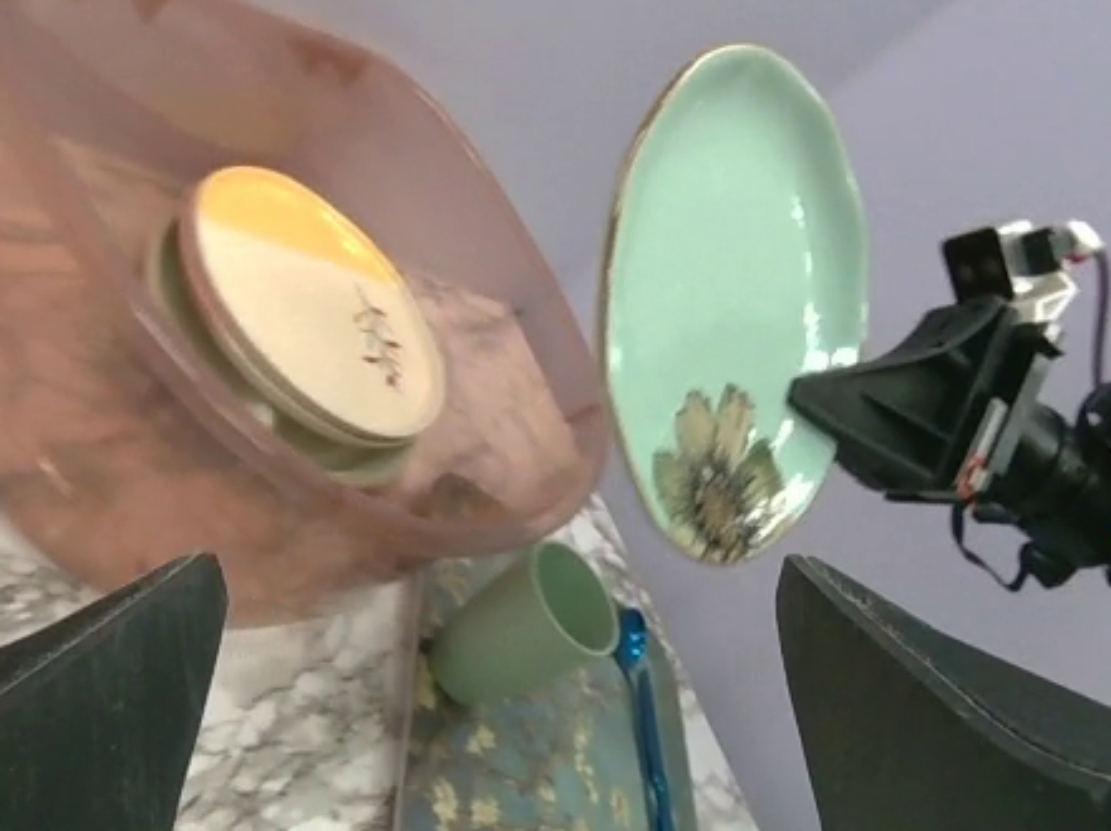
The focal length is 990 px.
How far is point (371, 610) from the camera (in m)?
0.618
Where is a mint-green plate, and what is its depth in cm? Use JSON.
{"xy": [739, 265], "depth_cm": 40.2}
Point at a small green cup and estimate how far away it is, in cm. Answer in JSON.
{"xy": [542, 620], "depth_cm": 56.8}
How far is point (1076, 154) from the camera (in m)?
0.839
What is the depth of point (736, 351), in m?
0.407
